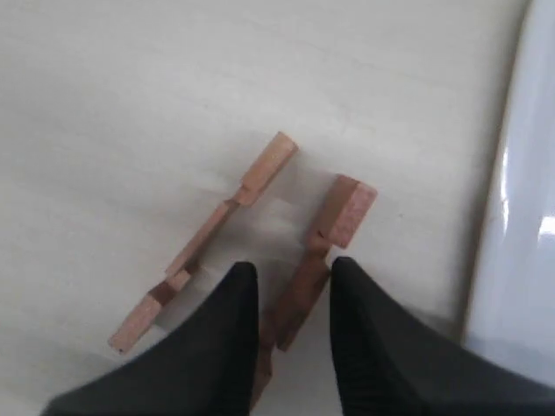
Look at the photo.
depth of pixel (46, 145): 14.3 cm
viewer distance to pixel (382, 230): 14.0 cm
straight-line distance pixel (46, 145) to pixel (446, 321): 14.2 cm
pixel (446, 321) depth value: 14.0 cm
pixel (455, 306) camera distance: 13.9 cm
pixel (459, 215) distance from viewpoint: 13.8 cm
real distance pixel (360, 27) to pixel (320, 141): 3.8 cm
